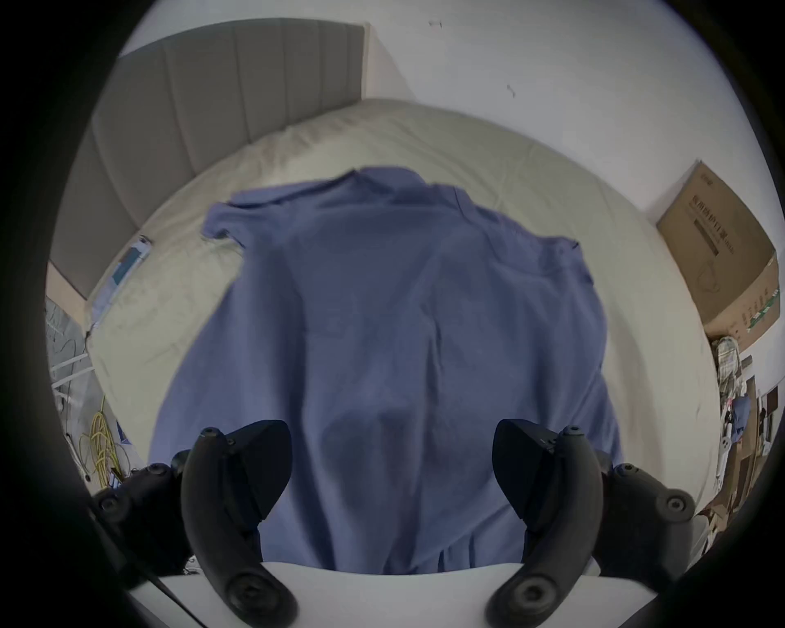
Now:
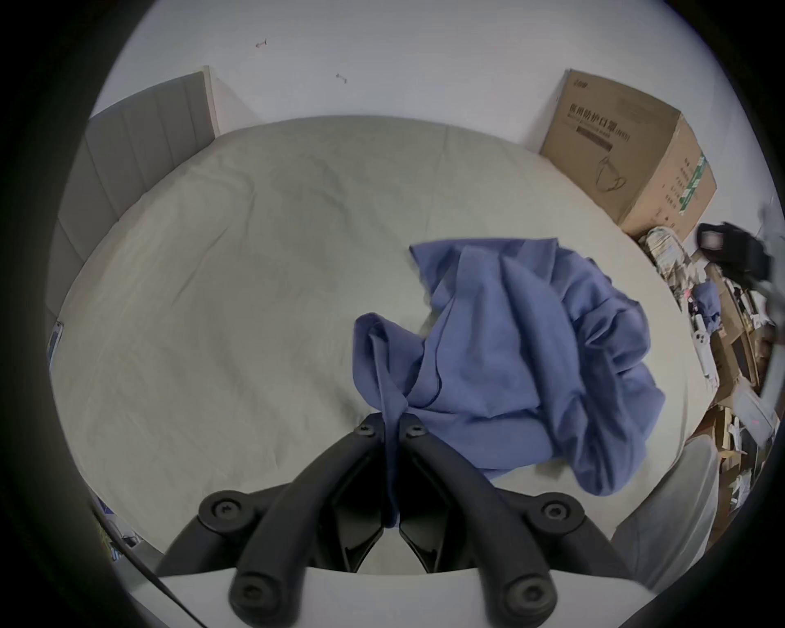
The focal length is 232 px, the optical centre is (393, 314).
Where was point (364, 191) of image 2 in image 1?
[591, 250]
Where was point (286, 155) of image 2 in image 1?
[494, 159]
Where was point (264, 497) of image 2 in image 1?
on the gripper
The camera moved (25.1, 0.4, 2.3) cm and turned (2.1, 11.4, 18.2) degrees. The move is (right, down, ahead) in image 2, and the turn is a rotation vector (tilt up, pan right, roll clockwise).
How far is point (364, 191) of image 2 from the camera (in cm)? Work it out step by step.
In image 1: (591, 250)
Lens distortion: too large to triangulate
Estimated depth ~ 30.5 cm
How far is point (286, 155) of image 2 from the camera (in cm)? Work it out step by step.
In image 1: (494, 159)
Lens distortion: too large to triangulate
Estimated depth ~ 38.9 cm
